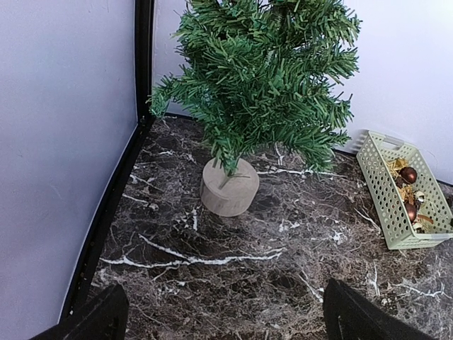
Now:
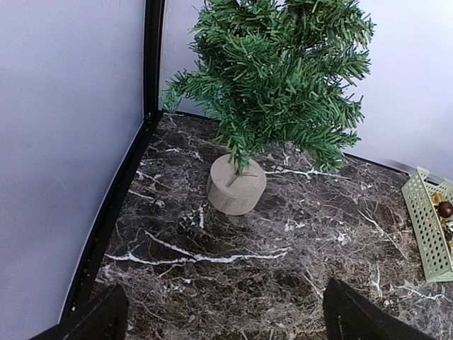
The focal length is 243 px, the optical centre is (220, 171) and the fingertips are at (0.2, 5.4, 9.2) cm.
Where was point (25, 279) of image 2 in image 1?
[22, 283]
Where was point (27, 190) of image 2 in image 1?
[22, 196]
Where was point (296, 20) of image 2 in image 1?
[281, 19]
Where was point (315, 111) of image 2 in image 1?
[301, 112]
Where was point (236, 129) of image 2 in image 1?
[221, 132]
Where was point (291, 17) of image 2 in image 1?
[276, 17]
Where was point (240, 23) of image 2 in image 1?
[223, 26]
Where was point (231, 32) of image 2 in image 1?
[213, 35]
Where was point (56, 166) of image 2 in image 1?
[50, 172]
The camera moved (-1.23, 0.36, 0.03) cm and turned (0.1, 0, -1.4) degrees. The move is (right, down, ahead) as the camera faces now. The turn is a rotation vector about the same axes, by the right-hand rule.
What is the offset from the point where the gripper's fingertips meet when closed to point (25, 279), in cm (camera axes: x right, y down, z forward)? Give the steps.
Match in image 1: (22, 283)
Lens distortion: too large to triangulate
Estimated depth ≈ 19.1 cm
Right of the camera ≈ -21.8 cm
Down from the camera ≈ 12.1 cm
From the fingertips = (right, down, depth) - fingertips = (-21.8, 12.1, 19.1) - (0.2, 5.4, 9.2) = (-22.0, 6.7, 9.9) cm
Between the fingers? no
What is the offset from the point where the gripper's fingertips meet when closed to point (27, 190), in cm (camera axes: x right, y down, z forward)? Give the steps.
Match in image 1: (22, 196)
Lens distortion: too large to triangulate
Estimated depth ≈ 19.4 cm
Right of the camera ≈ -19.8 cm
Down from the camera ≈ 2.0 cm
From the fingertips = (right, down, depth) - fingertips = (-19.8, 2.0, 19.4) - (0.2, 5.4, 9.2) = (-20.0, -3.4, 10.2) cm
Between the fingers? no
